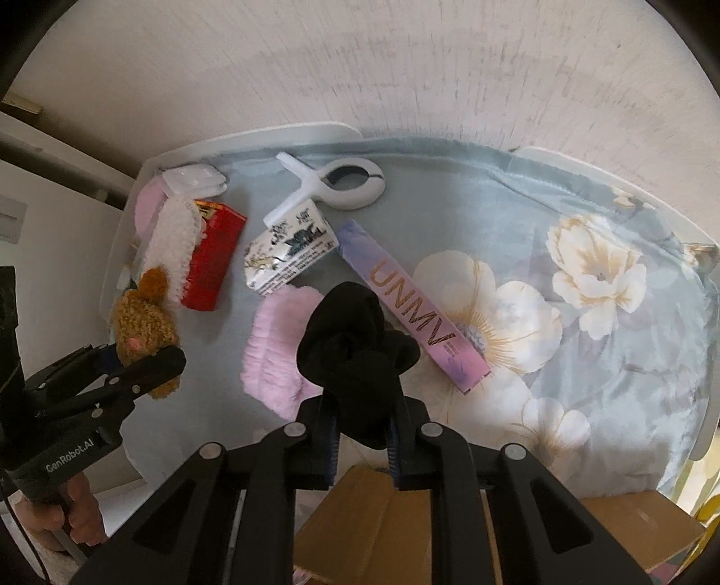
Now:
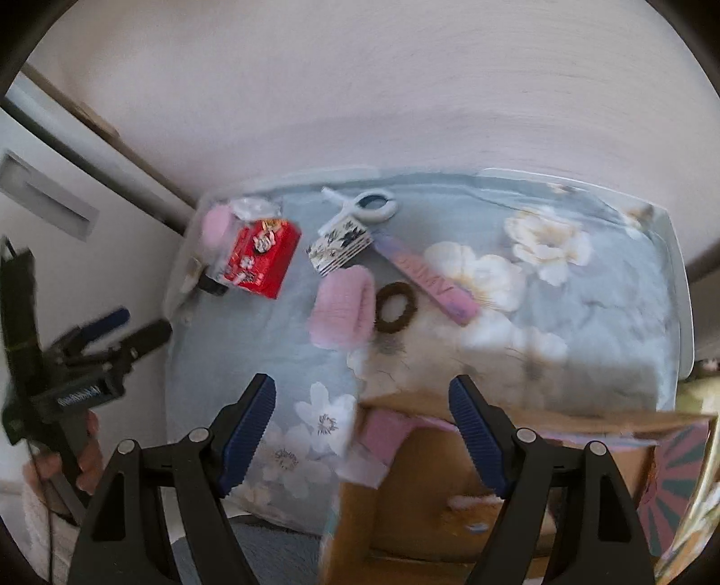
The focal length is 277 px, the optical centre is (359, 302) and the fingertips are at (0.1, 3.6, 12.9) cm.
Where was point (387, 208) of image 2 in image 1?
[367, 189]
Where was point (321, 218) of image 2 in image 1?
[276, 196]
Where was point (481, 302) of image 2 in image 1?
[494, 356]
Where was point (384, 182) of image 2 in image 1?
[369, 148]
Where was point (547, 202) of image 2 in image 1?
[605, 213]
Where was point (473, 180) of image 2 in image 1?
[505, 159]
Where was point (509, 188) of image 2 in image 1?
[557, 181]
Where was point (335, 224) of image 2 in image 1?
[287, 211]
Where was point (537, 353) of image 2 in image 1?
[552, 434]
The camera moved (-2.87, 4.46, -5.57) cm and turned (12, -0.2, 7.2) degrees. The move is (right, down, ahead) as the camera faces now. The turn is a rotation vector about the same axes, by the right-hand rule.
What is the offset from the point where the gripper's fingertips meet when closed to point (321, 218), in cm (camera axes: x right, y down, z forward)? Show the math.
In image 1: (276, 196)
Lens distortion: too large to triangulate
Depth ~ 32.0 cm
Right of the camera ~ -4.6 cm
Down from the camera ~ -10.0 cm
Offset = (right, down, depth) - fingertips = (-4.6, -10.0, 32.0) - (0.1, 3.6, 12.9) = (-4.7, -13.6, 19.1) cm
Is that point where the fingertips would close? no
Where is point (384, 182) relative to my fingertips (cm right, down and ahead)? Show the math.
In image 1: (369, 148)
Lens distortion: too large to triangulate
Depth ~ 29.6 cm
Right of the camera ~ 2.8 cm
Down from the camera ~ -13.7 cm
Offset = (right, down, depth) - fingertips = (2.8, -13.7, 29.6) - (0.1, 3.6, 12.9) = (2.7, -17.3, 16.7) cm
Is that point where the fingertips would close? no
